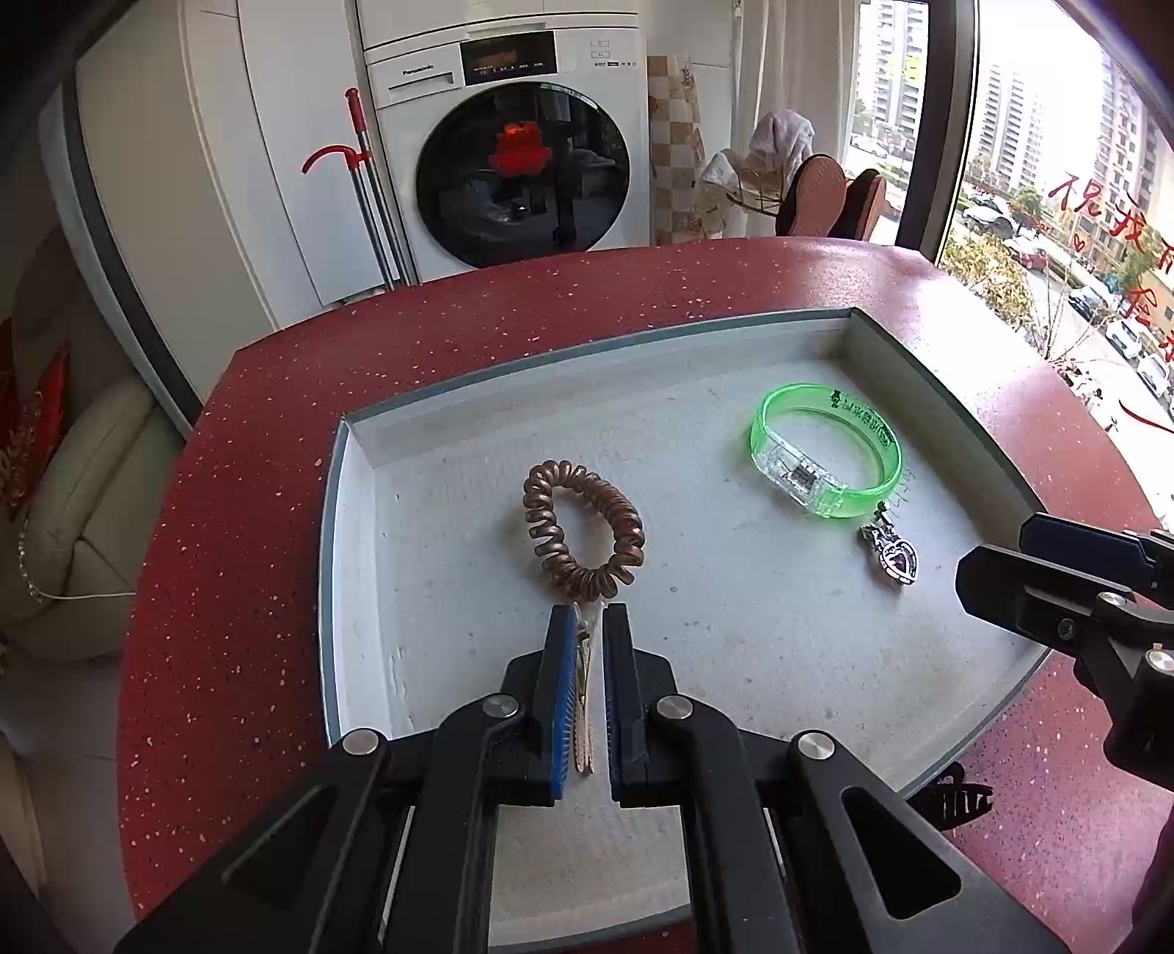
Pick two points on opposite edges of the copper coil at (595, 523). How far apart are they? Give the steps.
Physical span ~ 3.6 cm
Edge pixels: (541, 541), (636, 510)
Span in the image = sqrt((636 - 541)**2 + (541 - 510)**2) = 100 px
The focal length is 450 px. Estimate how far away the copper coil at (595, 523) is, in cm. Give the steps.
Distance = focal length * physical span / span in the image = 450 * 3.6 / 100 = 16.2 cm
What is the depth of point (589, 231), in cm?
97.8
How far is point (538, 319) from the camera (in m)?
0.283
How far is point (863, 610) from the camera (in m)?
0.148
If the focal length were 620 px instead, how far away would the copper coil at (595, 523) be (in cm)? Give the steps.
Distance = focal length * physical span / span in the image = 620 * 3.6 / 100 = 22.3 cm
